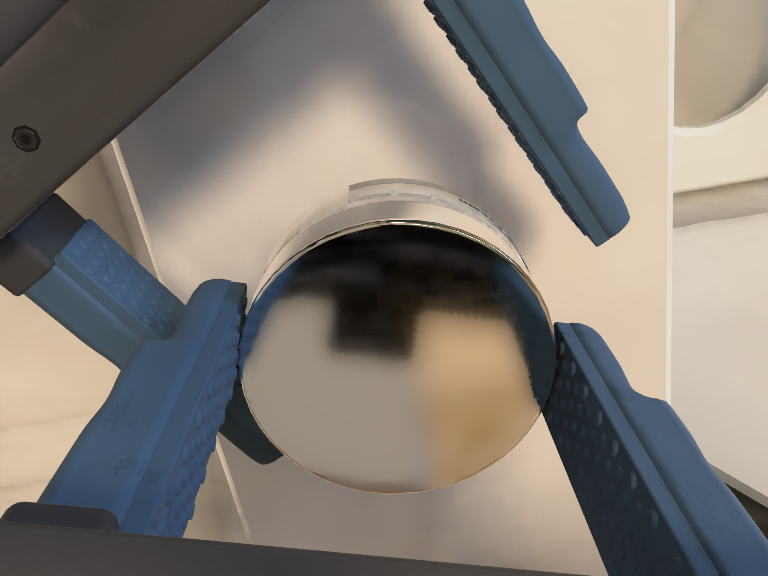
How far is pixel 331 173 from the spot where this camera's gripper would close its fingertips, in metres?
0.075

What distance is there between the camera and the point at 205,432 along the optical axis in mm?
109

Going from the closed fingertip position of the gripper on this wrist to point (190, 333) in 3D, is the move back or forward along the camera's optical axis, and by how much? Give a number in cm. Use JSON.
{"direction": "back", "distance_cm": 3.1}

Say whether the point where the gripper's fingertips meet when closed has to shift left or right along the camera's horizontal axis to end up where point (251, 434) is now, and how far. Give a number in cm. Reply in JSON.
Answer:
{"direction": "left", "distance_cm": 3.7}

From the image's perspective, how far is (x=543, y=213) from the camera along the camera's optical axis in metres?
0.214

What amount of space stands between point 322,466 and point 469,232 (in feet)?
0.210

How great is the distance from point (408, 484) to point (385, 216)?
0.065m

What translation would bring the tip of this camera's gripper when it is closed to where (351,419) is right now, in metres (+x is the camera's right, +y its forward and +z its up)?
(-0.010, -0.006, -0.017)

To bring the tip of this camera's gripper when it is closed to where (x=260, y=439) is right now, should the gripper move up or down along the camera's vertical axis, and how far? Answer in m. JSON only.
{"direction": "down", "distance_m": 0.027}

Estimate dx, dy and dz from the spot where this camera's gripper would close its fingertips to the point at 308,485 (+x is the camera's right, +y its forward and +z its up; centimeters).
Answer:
(-3.2, 10.6, -6.5)

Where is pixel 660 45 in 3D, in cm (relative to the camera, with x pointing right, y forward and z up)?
(8.1, 19.4, 7.1)

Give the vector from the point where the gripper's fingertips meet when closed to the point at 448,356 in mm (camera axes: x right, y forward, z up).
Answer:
(11, -12, -3)

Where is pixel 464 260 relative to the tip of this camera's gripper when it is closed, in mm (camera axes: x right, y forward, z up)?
(13, -21, 17)

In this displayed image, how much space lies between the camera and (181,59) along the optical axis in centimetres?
11.4

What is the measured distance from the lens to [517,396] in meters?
0.145

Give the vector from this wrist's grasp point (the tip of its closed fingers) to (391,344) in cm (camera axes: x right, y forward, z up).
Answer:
(-0.1, -1.3, 0.0)

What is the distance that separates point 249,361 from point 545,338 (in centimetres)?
6.2

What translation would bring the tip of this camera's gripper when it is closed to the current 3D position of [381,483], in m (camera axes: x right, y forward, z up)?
(-0.004, 0.002, -0.034)

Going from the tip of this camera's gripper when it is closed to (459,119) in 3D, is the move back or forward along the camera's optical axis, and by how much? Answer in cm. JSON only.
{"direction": "forward", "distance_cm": 4.9}

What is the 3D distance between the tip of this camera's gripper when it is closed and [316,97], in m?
0.085
